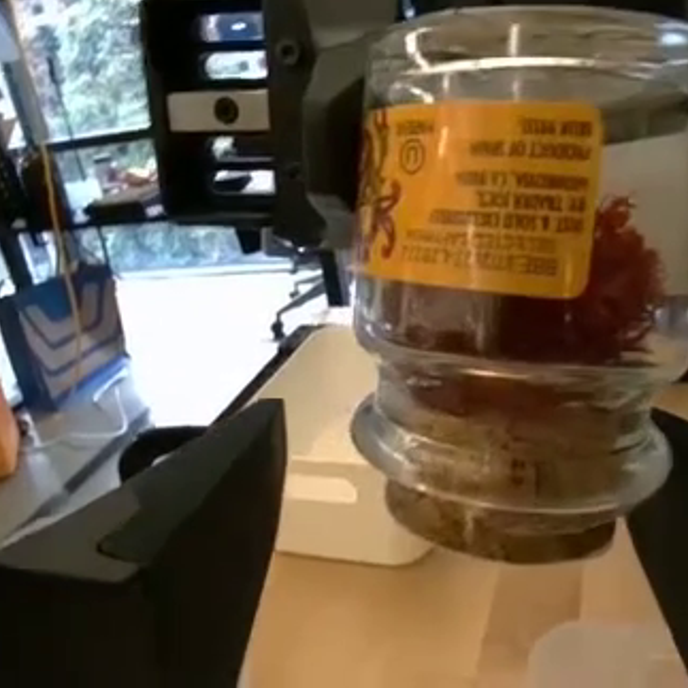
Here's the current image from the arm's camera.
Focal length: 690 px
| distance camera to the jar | 2.7 inches |
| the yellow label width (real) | 1.0 inches |
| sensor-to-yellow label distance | 2.8 inches |
